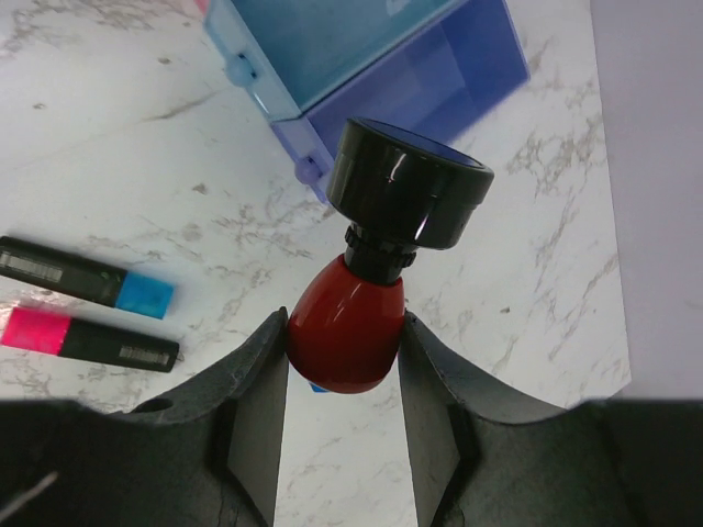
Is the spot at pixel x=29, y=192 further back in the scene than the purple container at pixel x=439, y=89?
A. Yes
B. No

B.

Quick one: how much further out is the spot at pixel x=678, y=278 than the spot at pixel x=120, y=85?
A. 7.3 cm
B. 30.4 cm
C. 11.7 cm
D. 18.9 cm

D.

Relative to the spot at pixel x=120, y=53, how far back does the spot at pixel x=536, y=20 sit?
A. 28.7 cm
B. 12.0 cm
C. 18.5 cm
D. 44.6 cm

B.

